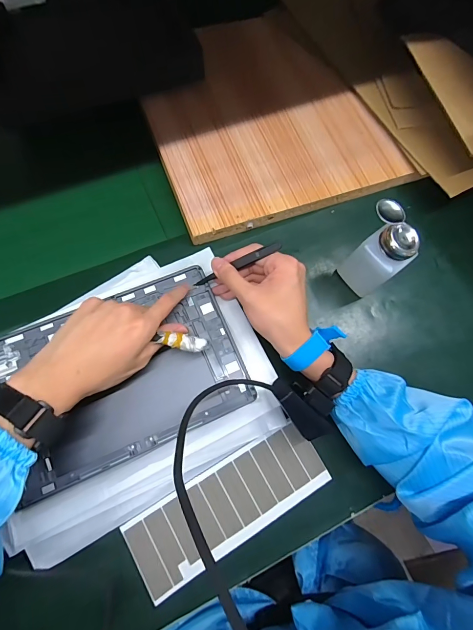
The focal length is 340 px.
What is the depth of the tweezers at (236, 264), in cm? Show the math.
Opposite edges: (194, 286), (280, 245)
Actual size across the line of sight ≈ 10.3 cm
Size in the image = √((280 − 194)² + (286 − 245)²) = 95 px
Depth = focal length × actual size ÷ size in the image = 340 × 10.3 ÷ 95 = 36.9 cm
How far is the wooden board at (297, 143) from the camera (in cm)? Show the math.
Opposite edges: (186, 229), (411, 161)
Actual size across the line of sight ≈ 34.9 cm
Size in the image = √((411 − 186)² + (229 − 161)²) = 235 px
Depth = focal length × actual size ÷ size in the image = 340 × 34.9 ÷ 235 = 50.5 cm
